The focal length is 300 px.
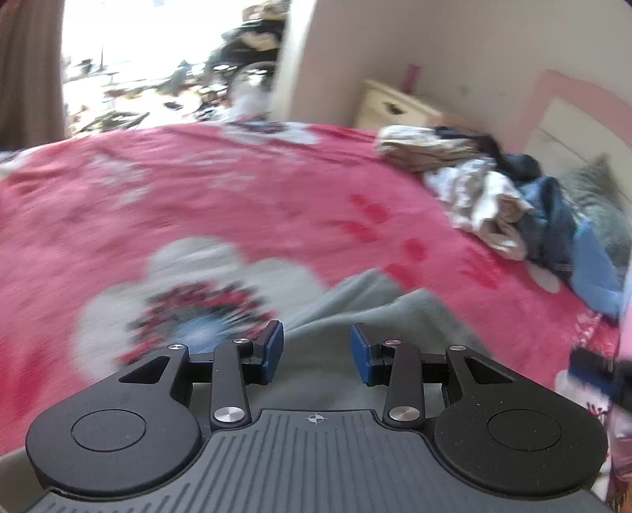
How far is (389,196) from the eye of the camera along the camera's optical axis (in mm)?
488

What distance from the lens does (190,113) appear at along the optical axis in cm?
175.7

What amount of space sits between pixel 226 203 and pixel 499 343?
0.377m

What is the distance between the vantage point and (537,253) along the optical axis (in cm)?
44.6

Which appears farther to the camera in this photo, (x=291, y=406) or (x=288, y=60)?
(x=288, y=60)

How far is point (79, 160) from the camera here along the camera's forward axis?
0.356 metres

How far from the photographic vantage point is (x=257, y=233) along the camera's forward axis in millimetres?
336

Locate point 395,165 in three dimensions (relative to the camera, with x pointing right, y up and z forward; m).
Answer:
(0.166, 0.200, 0.594)

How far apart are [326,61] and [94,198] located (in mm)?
1417

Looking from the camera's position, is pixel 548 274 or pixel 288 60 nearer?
pixel 548 274

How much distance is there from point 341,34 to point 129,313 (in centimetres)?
158.7

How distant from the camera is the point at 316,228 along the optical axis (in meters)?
0.370

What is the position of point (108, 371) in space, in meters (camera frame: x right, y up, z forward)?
(-0.160, -0.086, 0.174)

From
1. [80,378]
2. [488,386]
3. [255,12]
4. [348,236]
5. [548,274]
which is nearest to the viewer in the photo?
[488,386]

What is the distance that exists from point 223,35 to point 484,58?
5.080 feet

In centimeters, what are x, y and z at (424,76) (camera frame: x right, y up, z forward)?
(58.6, 99.7, 131.9)

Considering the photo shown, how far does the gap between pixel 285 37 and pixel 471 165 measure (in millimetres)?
1480

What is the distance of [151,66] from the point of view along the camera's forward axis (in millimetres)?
1689

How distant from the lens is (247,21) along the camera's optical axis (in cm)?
137.1

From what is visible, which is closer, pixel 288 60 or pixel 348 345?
pixel 348 345

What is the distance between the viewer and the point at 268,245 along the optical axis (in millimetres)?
325

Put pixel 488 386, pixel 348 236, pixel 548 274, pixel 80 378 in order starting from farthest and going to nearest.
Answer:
pixel 548 274 → pixel 348 236 → pixel 80 378 → pixel 488 386

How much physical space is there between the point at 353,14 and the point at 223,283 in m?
1.570
